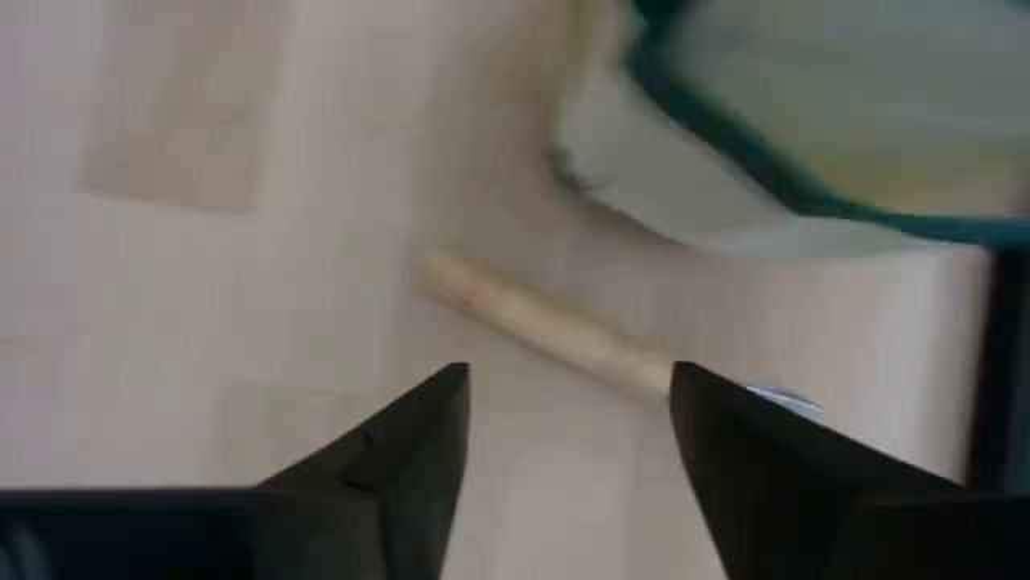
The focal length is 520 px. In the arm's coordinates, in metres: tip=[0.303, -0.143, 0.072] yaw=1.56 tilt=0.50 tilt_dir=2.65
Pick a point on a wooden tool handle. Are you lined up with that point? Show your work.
Wooden tool handle: pixel (556, 329)
Spot straight below the gripper: (497, 362)
Offset right in the image ≈ 0.019 m
Offset up in the image ≈ 0.011 m
Image right, in the arm's axes = (cos(yaw), sin(yaw)) = (cos(1.56), sin(1.56)) = (0.011, 1.000)
Image up, in the arm's axes = (-sin(yaw), cos(yaw)) = (-1.000, 0.011)
Move = offset right × image right + offset up × image up = 0.019 × (0.011, 1.000) + 0.011 × (-1.000, 0.011) = (-0.011, 0.019) m
Target = tip + move = (0.303, -0.143) + (-0.011, 0.019) = (0.292, -0.124) m
Length of the move = √((-0.011)² + 0.019²) = 0.022 m
Lined up (within 0.02 m)? 0.022 ≥ 0.02, so no
